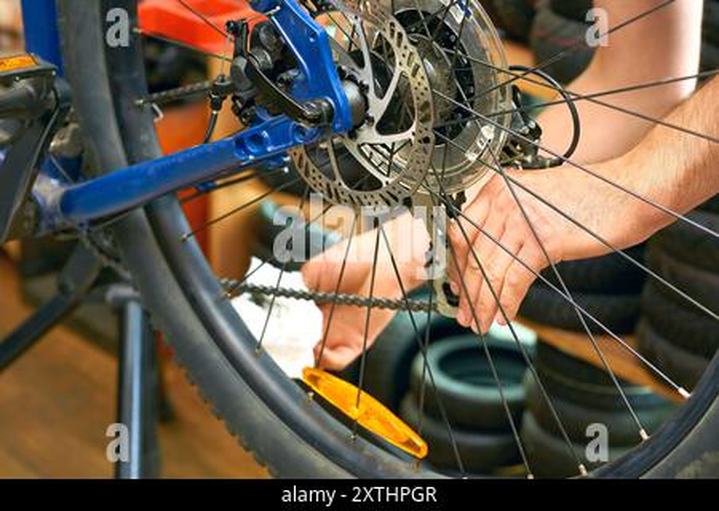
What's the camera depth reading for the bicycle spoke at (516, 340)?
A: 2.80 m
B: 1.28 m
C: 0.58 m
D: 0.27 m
B
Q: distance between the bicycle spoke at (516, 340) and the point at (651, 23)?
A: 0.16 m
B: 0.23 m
B
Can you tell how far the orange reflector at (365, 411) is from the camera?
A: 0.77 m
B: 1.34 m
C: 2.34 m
B
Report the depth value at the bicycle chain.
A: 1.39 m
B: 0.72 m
A
